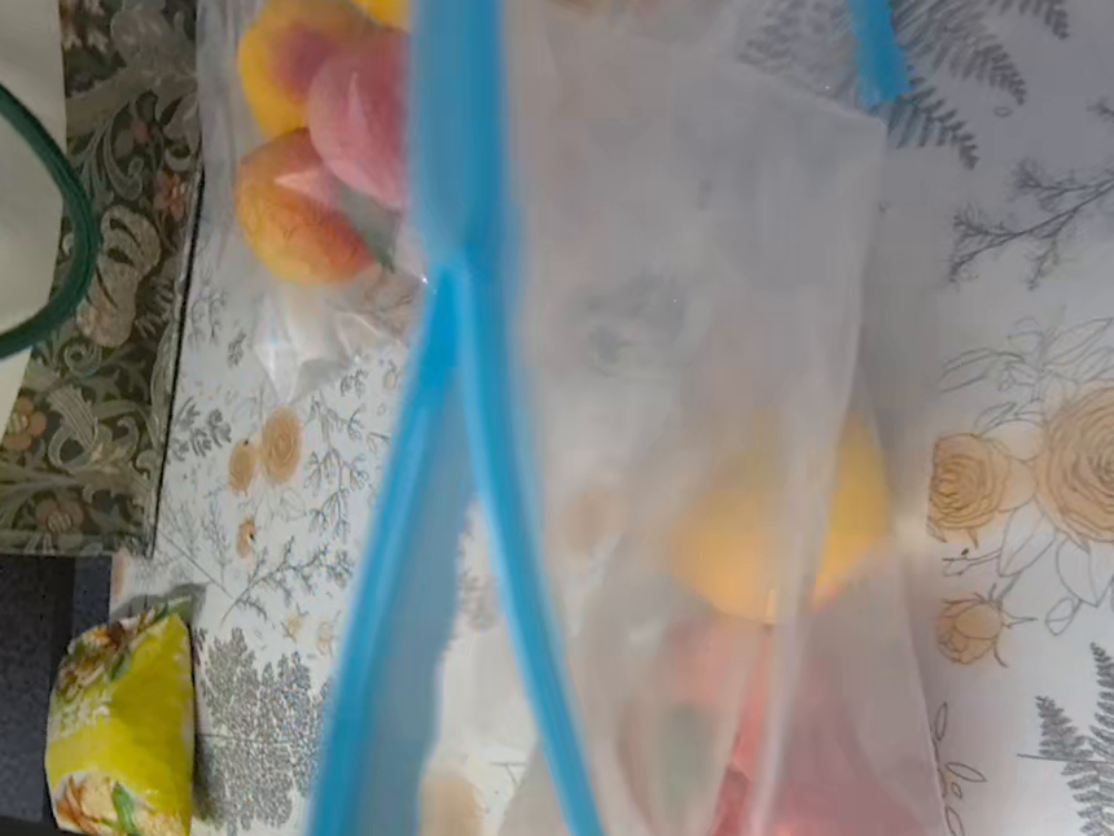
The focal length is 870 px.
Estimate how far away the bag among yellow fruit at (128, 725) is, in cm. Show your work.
Actual span ≈ 8.5 cm
Opposite edges: (49, 724), (194, 727)
Span in pixels = √((194 - 49)² + (727 - 724)²) = 145 px
Distance from the camera = focal length · actual span / span in pixels = 870 · 8.5 / 145 = 51.0 cm
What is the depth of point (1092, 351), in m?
0.237
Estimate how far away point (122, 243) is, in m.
0.516
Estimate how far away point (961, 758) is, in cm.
25.0
